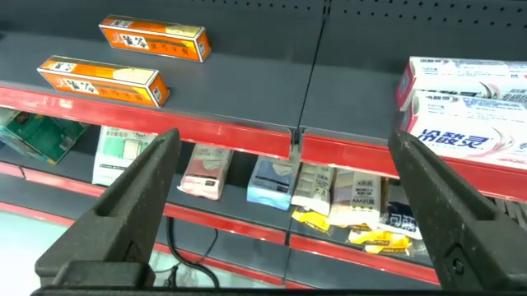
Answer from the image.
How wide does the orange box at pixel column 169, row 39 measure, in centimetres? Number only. 5
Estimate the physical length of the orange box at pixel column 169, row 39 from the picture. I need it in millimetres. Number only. 197
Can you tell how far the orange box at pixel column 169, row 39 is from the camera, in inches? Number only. 17
